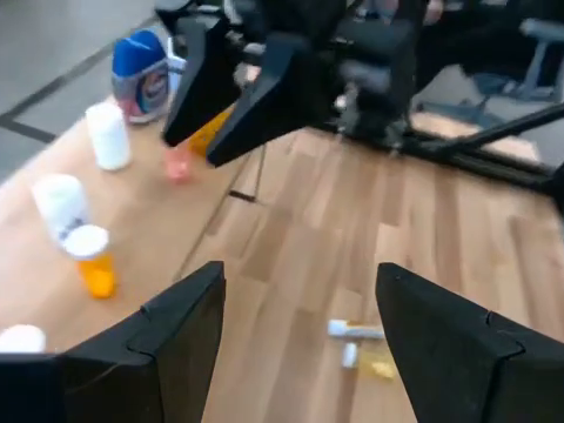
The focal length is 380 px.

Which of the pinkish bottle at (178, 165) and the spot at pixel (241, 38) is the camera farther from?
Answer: I'd go with the pinkish bottle at (178, 165).
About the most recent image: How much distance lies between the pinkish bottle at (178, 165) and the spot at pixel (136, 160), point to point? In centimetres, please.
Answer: Around 5.9 centimetres, point to point.
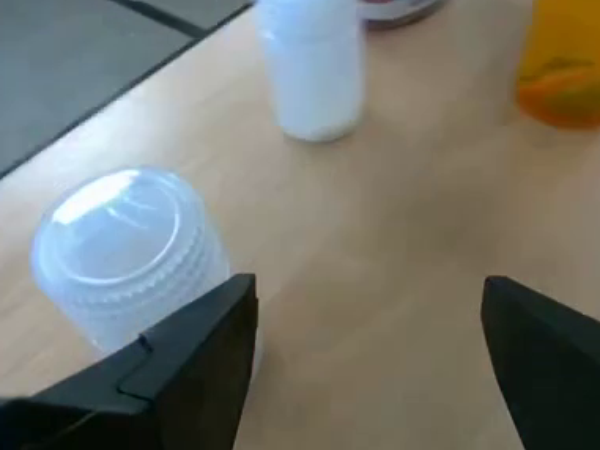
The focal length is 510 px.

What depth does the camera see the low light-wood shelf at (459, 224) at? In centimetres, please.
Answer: Estimated at 15.9 centimetres.
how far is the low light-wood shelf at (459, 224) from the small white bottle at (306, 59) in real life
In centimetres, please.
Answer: I get 7.3 centimetres.
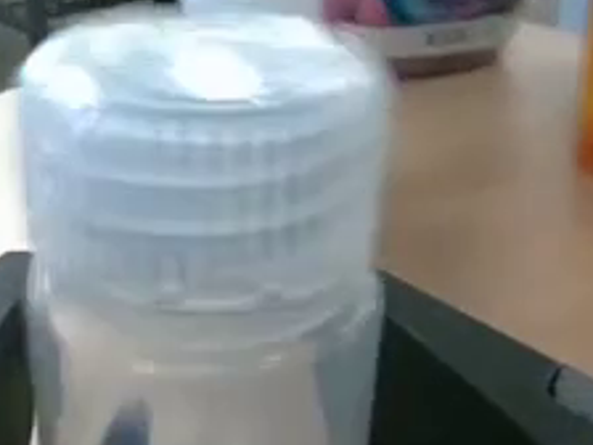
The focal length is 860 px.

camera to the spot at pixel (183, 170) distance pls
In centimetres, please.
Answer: Looks like 7.4 centimetres.
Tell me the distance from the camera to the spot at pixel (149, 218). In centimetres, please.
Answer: Roughly 7.6 centimetres from the viewpoint.
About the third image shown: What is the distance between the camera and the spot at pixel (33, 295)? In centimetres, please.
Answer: Somewhere near 8.7 centimetres.
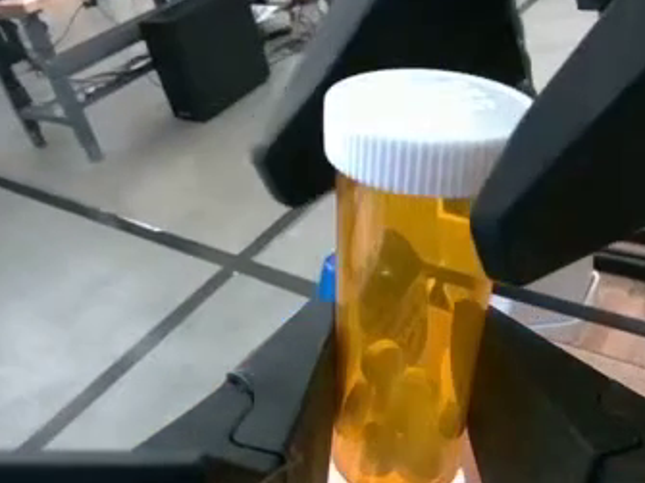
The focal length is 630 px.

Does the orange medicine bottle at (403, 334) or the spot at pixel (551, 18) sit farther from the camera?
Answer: The spot at pixel (551, 18) is further.
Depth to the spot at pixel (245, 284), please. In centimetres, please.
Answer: It's 210.2 centimetres away.
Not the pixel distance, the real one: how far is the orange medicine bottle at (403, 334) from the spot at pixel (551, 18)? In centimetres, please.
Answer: They're about 369.9 centimetres apart.
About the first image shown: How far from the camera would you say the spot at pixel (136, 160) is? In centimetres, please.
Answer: It's roughly 40.4 centimetres from the lens.
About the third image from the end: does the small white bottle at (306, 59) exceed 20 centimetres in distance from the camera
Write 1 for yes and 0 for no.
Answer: 0
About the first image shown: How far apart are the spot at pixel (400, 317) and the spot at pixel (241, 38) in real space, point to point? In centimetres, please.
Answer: Looks like 24.0 centimetres.
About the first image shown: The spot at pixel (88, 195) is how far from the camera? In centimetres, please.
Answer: About 36.0 centimetres from the camera.
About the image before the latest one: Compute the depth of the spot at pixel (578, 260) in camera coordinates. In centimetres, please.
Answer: I'd say 17.0 centimetres.
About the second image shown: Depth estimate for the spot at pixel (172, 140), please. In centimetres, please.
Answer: About 19.8 centimetres from the camera.
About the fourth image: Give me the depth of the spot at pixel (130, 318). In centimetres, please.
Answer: Roughly 210.4 centimetres from the viewpoint.
